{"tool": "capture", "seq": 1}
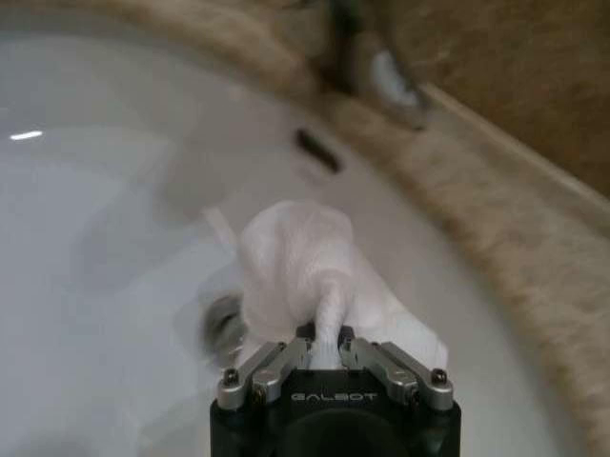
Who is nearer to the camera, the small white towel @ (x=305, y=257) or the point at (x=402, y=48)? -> The small white towel @ (x=305, y=257).
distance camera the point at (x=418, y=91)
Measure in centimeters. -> Roughly 25.8 centimetres.
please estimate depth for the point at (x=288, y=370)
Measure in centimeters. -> Roughly 13.8 centimetres.
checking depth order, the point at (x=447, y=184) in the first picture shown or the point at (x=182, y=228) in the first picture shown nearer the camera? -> The point at (x=447, y=184) in the first picture shown.
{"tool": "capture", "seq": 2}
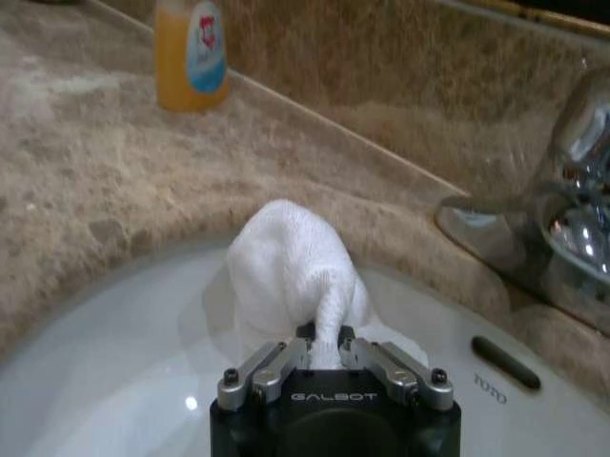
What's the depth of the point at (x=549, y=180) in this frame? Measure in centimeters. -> Roughly 19.2 centimetres.
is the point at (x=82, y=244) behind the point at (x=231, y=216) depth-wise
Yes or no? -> No.
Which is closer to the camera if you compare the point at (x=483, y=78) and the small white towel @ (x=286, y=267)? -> The small white towel @ (x=286, y=267).
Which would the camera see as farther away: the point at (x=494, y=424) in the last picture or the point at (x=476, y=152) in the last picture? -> The point at (x=476, y=152) in the last picture.
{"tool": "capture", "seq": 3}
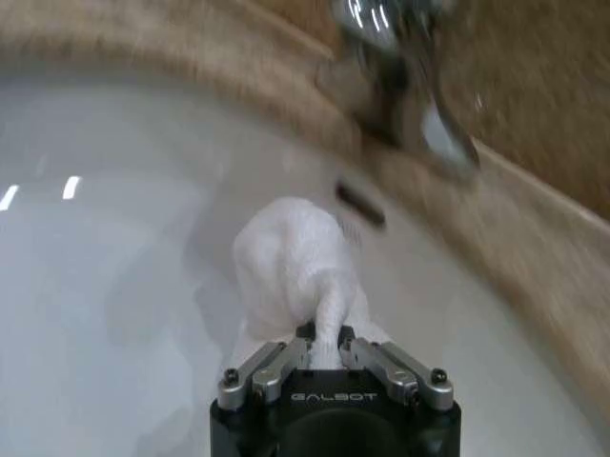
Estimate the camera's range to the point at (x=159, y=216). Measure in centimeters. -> Roughly 28.6 centimetres.
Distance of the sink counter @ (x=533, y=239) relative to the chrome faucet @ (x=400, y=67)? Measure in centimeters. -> Roughly 13.6 centimetres.
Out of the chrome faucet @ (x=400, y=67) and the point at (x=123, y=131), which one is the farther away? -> The point at (x=123, y=131).
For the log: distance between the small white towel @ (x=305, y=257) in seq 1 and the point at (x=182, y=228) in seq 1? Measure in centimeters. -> Roughly 17.8 centimetres.
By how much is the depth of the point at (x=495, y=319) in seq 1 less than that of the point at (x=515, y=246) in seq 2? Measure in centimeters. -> 3.2 centimetres.
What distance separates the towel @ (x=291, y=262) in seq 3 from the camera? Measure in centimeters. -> Roughly 19.5 centimetres.
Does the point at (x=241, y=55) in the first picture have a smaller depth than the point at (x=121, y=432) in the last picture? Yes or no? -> No.
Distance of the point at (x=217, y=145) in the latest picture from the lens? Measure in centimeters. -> Roughly 28.8 centimetres.
